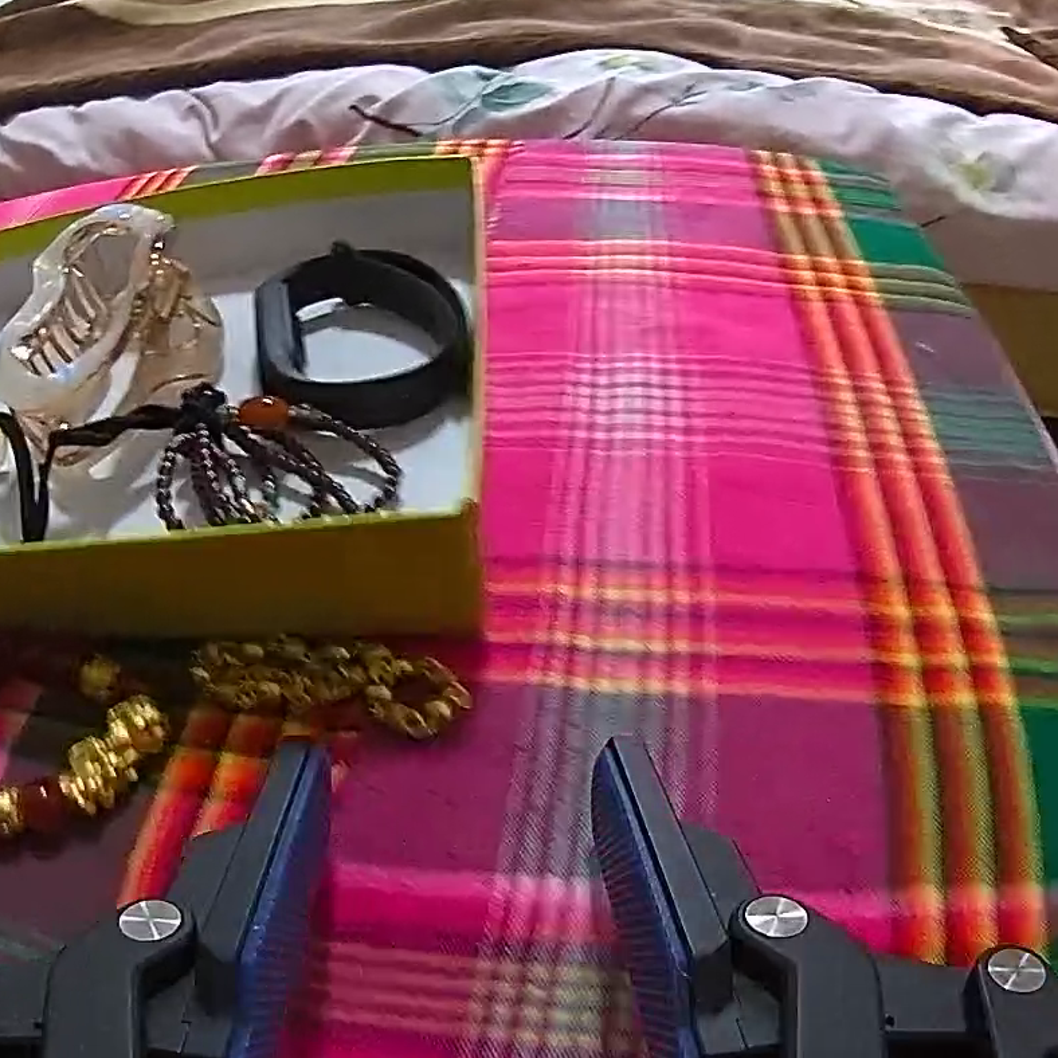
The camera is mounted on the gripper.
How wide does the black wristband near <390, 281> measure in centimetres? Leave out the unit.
5.3

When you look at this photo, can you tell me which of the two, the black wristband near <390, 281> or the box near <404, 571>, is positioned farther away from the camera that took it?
black wristband

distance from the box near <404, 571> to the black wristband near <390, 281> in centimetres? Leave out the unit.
11.0

